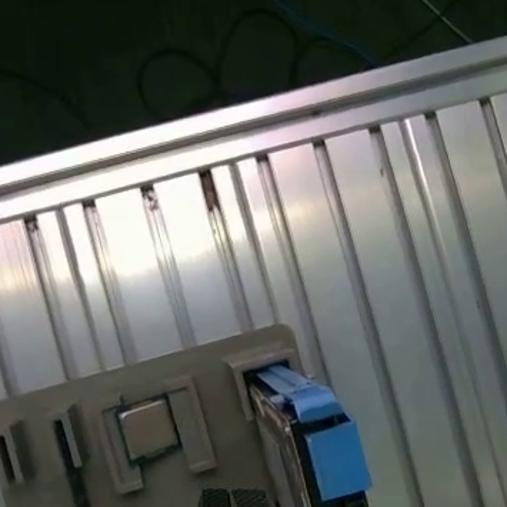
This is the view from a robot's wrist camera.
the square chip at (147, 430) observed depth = 0.356 meters
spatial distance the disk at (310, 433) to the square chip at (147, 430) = 0.160 meters
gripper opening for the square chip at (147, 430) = 0.032 meters
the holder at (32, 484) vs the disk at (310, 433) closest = the disk
